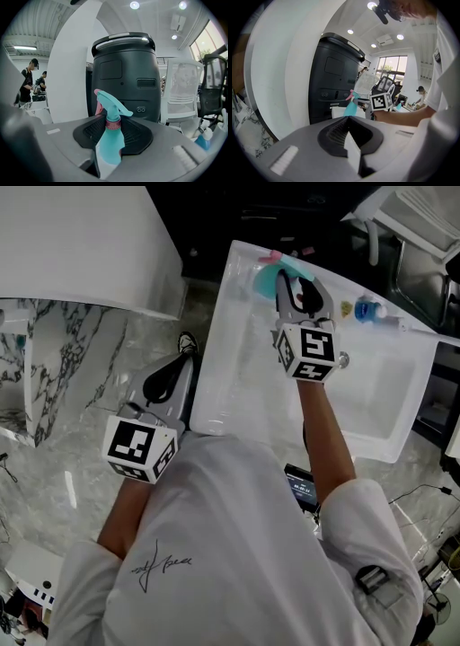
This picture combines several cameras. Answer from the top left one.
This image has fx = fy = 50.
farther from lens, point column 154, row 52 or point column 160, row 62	point column 160, row 62
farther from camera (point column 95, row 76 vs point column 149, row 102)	point column 95, row 76
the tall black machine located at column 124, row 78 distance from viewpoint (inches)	12.2
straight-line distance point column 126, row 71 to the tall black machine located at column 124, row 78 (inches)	1.5
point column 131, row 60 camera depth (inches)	11.7
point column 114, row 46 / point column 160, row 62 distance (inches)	227.3
